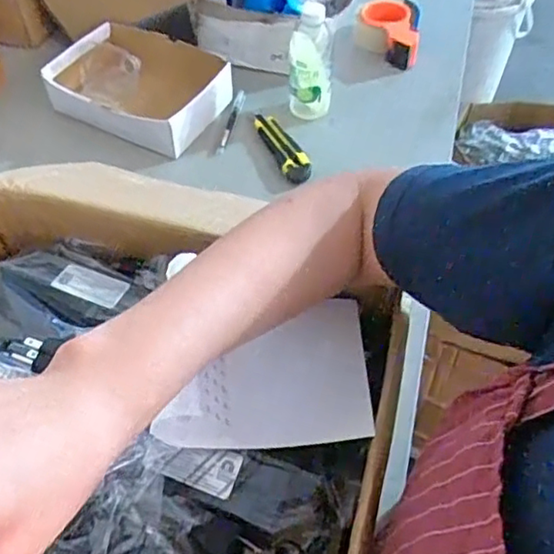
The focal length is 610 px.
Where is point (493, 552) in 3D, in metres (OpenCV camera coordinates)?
(0.082, 0.105, 0.246)

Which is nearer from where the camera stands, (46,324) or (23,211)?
(46,324)

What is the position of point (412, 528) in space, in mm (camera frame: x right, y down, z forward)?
(64, 119, 304)

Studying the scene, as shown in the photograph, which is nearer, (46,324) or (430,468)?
(430,468)

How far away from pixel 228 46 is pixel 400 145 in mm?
324

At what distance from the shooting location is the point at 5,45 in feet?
3.305

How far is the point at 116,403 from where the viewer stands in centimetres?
29.3

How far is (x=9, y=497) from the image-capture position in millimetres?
250

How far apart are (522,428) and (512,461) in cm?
1.6

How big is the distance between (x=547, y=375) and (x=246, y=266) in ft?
0.567

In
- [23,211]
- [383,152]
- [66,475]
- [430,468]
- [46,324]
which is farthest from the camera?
[383,152]

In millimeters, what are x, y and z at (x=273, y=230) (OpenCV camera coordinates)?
(-2, -30, 390)

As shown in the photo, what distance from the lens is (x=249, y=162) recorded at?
0.846 m

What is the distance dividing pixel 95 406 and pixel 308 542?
17.7cm

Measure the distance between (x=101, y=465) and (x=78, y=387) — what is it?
0.037 metres

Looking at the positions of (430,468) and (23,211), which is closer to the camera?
(430,468)

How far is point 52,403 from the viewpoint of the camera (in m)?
0.279

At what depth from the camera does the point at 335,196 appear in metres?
0.410

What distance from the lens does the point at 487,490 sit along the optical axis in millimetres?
262

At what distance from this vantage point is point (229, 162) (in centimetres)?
85.1

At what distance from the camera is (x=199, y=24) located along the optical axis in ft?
3.186

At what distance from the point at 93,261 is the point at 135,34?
0.579 metres

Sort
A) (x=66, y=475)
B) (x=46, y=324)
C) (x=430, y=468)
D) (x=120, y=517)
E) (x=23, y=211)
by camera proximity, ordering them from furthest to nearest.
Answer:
(x=23, y=211), (x=46, y=324), (x=120, y=517), (x=430, y=468), (x=66, y=475)
